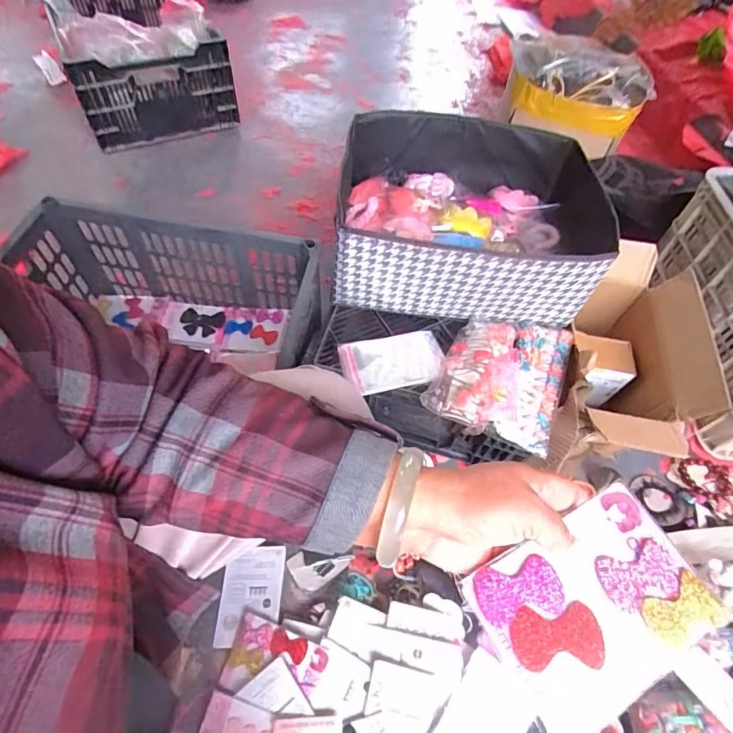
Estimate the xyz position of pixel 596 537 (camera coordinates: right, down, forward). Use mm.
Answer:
(153, 114, 301)

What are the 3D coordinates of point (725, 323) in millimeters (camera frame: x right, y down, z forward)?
(676, -80, 854)

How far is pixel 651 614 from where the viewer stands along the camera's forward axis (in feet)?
0.906

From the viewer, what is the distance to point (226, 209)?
1196 millimetres

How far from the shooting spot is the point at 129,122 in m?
1.315

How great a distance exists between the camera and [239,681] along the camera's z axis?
0.642 metres

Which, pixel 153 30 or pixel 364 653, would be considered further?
pixel 153 30

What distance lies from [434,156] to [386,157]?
92mm

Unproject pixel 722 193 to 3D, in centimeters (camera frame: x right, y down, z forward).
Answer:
(68.7, -33.4, 87.4)

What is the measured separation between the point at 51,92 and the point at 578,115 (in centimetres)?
176.6

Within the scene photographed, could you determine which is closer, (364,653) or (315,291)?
(364,653)

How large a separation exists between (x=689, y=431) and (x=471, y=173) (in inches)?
26.49

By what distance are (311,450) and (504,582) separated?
145 millimetres

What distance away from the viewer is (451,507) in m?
0.268

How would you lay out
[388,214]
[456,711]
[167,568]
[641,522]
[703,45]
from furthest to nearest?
[703,45] → [388,214] → [456,711] → [167,568] → [641,522]

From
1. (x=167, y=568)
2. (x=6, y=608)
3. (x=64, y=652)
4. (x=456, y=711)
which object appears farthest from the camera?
(x=456, y=711)

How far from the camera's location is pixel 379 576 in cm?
74.3

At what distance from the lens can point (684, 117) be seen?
1.316m

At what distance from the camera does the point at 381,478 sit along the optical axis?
27.2 centimetres

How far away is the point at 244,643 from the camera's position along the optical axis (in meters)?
0.666

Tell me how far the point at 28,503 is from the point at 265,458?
115mm

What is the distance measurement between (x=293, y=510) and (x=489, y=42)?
6.710ft

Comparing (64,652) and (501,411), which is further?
(501,411)
